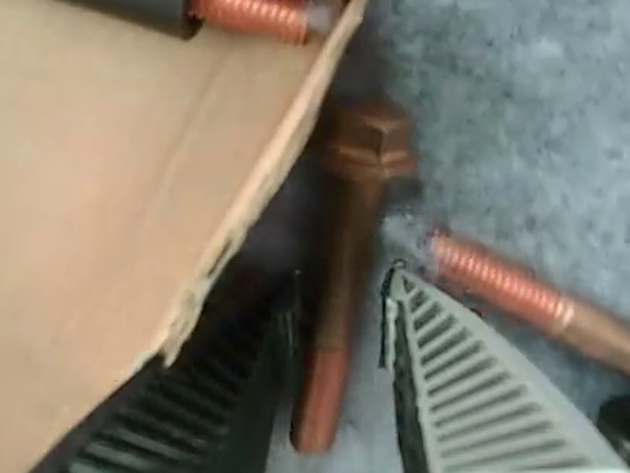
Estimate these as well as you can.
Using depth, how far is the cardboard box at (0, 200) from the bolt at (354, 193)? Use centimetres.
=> 7.3 centimetres
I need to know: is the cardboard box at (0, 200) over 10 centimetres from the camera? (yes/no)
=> Yes
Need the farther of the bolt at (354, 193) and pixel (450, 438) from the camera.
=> The bolt at (354, 193)
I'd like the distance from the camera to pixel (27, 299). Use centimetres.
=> 15.2 centimetres
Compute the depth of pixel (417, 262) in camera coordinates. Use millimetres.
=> 139 millimetres
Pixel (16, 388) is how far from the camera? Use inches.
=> 6.3 inches
